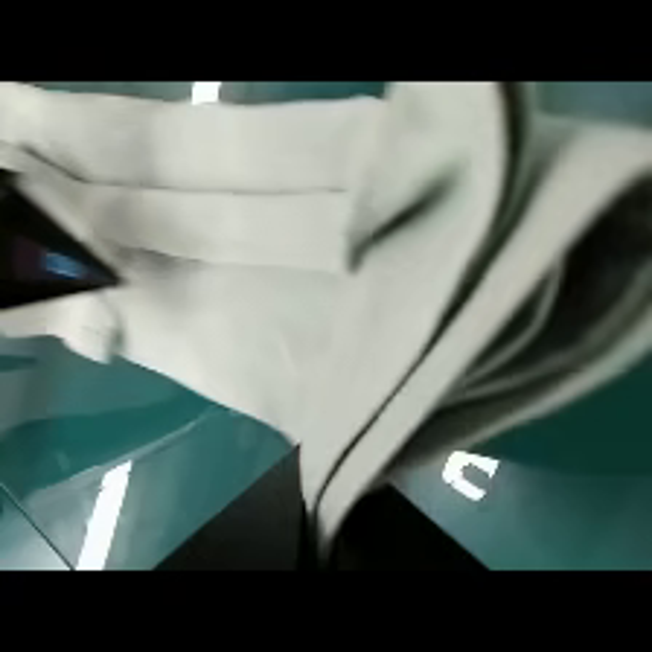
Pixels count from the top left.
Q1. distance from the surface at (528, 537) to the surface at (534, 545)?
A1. 4 millimeters

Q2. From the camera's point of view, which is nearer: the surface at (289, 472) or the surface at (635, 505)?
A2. the surface at (289, 472)

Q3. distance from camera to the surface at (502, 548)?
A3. 321 millimeters

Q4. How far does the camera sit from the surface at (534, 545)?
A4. 311 millimeters

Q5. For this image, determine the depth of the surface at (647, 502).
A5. 278 millimeters

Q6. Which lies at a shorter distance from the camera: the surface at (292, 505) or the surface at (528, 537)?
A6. the surface at (292, 505)

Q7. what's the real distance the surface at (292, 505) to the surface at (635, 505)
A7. 211 millimeters

